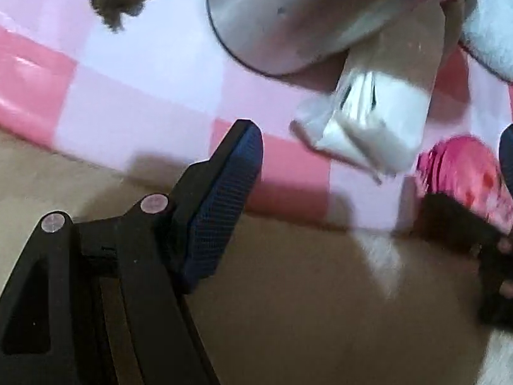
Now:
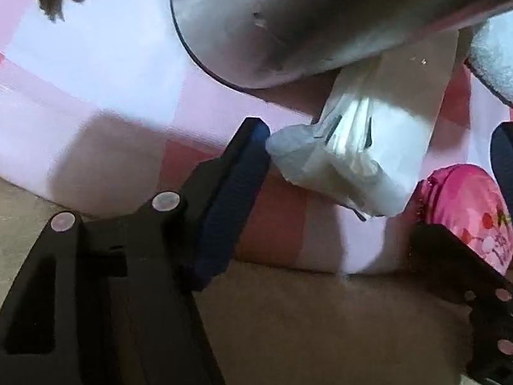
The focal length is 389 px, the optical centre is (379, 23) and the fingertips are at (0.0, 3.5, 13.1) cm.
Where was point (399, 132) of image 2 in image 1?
[400, 97]
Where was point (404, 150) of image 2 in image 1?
[406, 113]
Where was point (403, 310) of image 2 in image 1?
[418, 263]
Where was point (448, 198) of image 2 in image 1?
[449, 164]
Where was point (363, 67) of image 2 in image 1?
[366, 47]
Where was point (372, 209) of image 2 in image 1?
[385, 167]
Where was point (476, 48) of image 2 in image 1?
[468, 32]
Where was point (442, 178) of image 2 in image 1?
[444, 147]
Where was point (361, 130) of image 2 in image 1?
[368, 97]
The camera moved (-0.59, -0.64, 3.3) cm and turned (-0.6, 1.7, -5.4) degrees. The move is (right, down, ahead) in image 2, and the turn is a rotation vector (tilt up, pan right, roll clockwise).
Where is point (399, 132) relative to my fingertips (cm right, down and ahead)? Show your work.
Same point in image 1: (400, 97)
Lens distortion: small
Without the rotation = (400, 97) rotated by (0.6, -1.7, 5.4) degrees = (382, 94)
Parallax in y = 94 - 132 = -38 px
Pixels from centre = 94 - 23 = 71 px
Depth = (focal length × move down - pixels from centre × move ahead) / parallax = (389 × (-0.64) - 71 × 3.3) / (-38) = (-248.96 - 234.3) / (-38) = -483.26 / (-38) = 12.7 cm
Right of the camera = (x - centre x) × depth / focal length = (399 - 379) × 12.7 / 389 = 0.7 cm
Down from the camera = (y - centre y) × depth / focal length = (132 - 23) × 12.7 / 389 = 3.6 cm
Offset = (right, down, depth) - fingertips = (0.7, 3.6, 12.7) - (0.0, 3.5, 13.1) = (0.7, 0.1, -0.4) cm
Between the fingers? yes
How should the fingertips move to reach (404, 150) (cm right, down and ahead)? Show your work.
Same point in image 1: (406, 113)
Lens distortion: too large to triangulate
Depth ≈ 12.7 cm
Right of the camera ≈ 0.9 cm
Down from the camera ≈ 4.3 cm
Offset = (right, down, depth) - fingertips = (0.9, 4.3, 12.7) - (0.0, 3.5, 13.1) = (0.9, 0.8, -0.4) cm
Between the fingers? yes
